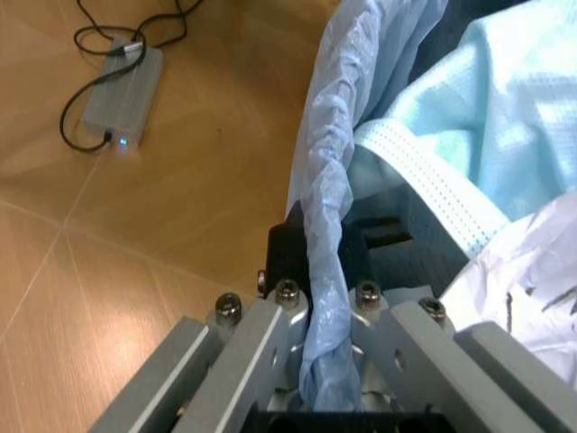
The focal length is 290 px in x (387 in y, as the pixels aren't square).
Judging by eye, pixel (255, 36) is 109 cm from the camera.
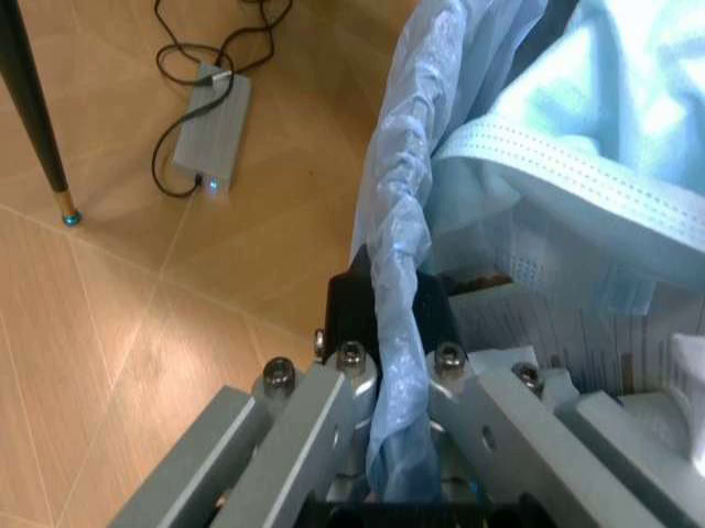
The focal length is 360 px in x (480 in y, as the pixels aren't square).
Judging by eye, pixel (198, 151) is 89 cm from the camera.
